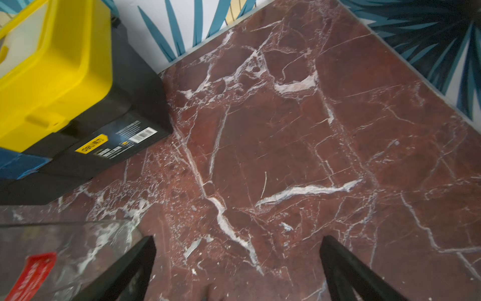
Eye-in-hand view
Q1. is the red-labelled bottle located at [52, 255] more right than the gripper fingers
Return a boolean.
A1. False

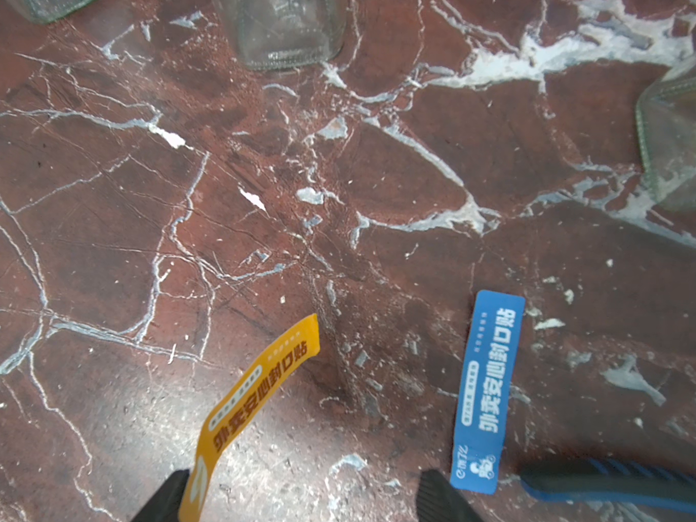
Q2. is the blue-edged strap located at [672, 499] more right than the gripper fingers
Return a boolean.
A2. True

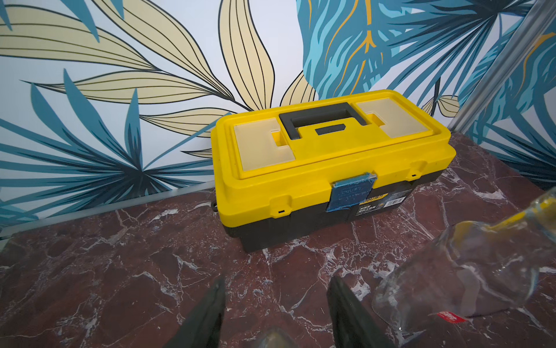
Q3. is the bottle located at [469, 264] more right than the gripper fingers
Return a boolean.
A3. True

